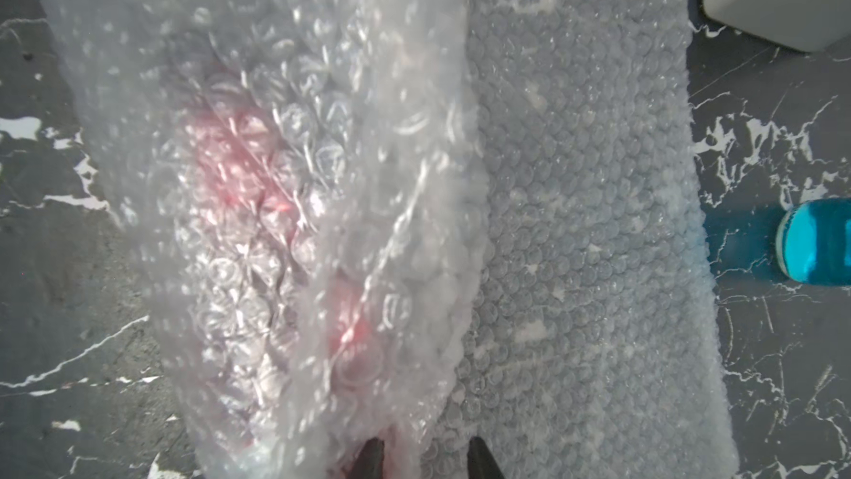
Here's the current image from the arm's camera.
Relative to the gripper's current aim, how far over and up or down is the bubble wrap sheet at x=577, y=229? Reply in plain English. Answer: 80 millimetres right and 29 millimetres up to line up with the bubble wrap sheet at x=577, y=229.
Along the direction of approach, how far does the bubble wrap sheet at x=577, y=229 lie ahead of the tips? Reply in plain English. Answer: Approximately 102 millimetres.
